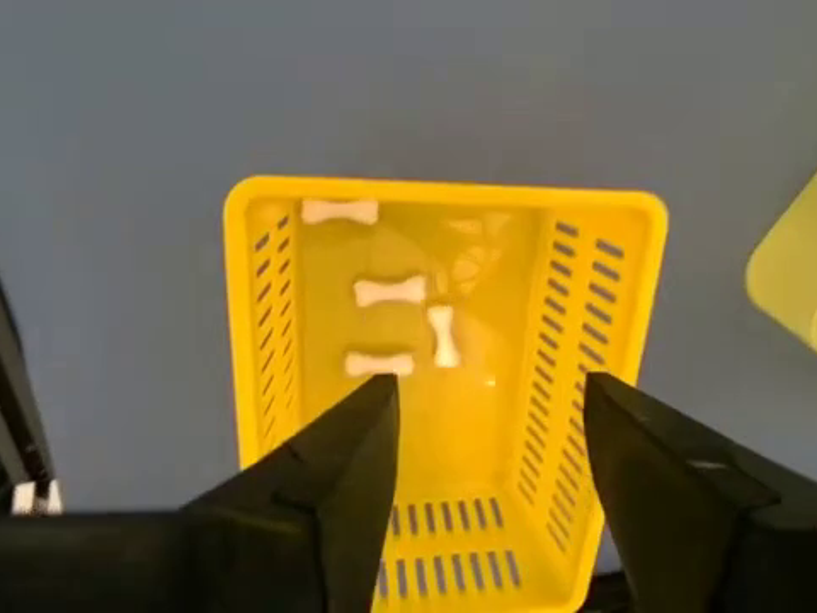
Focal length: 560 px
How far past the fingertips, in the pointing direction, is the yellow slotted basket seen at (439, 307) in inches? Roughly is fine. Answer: 4
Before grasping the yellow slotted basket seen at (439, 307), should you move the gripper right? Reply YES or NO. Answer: NO
